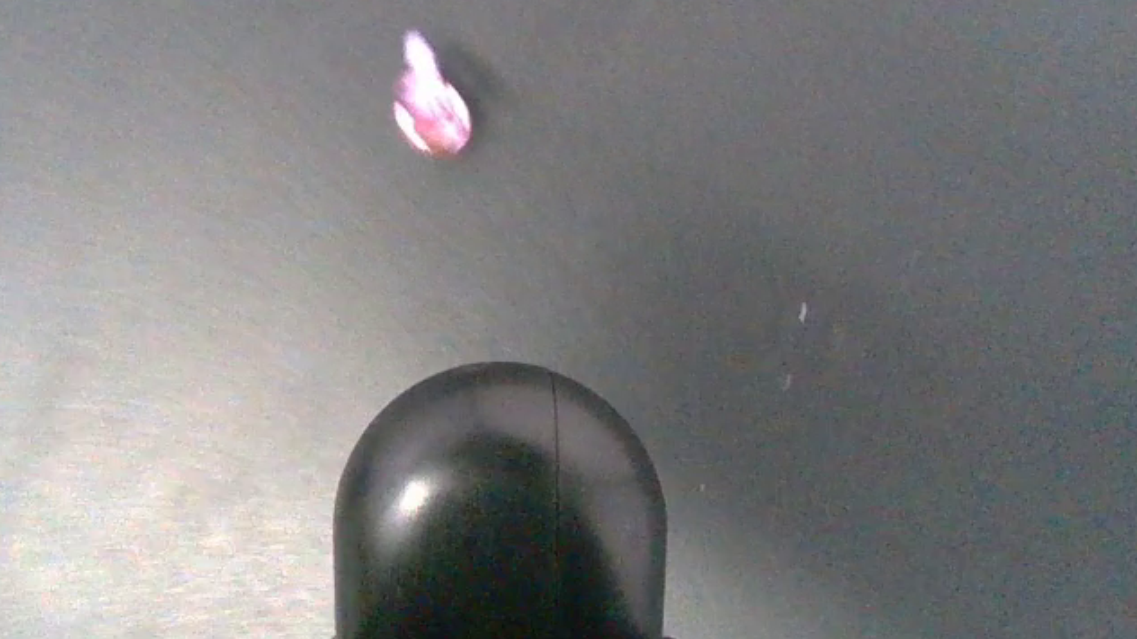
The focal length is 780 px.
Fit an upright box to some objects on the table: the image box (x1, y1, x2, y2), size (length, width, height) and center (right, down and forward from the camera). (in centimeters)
1. pink foil-wrapped candy: [394, 31, 471, 157]; [3.1, 1.6, 1.6]; [-3.7, -5.5, 18.8] cm

